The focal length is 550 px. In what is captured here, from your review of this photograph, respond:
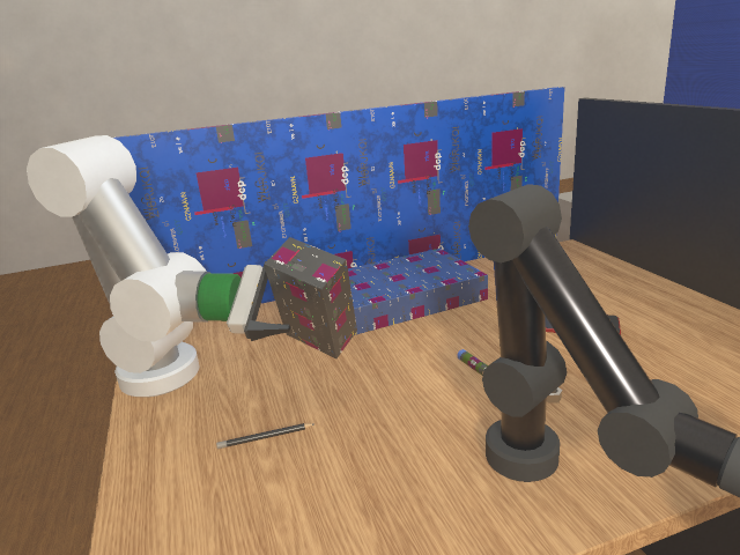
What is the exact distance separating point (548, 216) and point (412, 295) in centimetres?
50.8

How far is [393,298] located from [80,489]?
1.389m

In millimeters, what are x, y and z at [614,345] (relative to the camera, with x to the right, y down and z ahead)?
(242, 67, 545)

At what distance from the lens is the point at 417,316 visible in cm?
108.9

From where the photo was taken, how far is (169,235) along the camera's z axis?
1.189 m

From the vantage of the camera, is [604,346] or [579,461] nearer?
[604,346]

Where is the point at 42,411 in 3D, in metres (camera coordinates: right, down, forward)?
(-1.325, 0.540, 2.224)

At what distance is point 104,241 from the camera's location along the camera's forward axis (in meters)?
0.807

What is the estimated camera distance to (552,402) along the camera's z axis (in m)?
0.807

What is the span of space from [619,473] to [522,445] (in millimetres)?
124

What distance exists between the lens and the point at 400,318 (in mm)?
1074

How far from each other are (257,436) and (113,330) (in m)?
0.300

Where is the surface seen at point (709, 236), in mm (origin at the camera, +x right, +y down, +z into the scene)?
(650, -79, 1054)

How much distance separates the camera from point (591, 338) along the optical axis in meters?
0.547

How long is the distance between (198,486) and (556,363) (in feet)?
1.549

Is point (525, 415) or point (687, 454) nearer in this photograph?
point (687, 454)

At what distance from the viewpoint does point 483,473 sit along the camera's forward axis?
68.6 centimetres

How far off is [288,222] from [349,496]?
0.735 meters

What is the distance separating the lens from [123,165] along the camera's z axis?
0.847m

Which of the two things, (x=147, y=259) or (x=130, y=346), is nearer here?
(x=147, y=259)

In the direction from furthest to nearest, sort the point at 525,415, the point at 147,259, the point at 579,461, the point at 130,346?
the point at 130,346, the point at 147,259, the point at 579,461, the point at 525,415

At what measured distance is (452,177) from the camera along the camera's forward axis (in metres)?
1.368

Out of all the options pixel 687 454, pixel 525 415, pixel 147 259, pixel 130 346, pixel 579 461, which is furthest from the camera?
pixel 130 346
